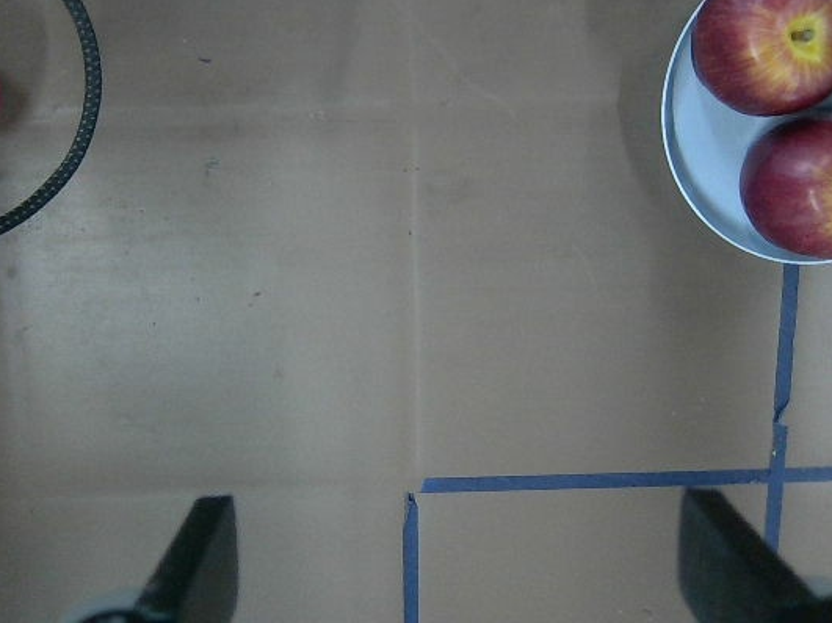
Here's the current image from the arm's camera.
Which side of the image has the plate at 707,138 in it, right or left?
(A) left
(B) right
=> B
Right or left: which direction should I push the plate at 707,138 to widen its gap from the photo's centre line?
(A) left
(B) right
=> B
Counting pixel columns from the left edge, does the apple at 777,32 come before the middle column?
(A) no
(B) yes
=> A
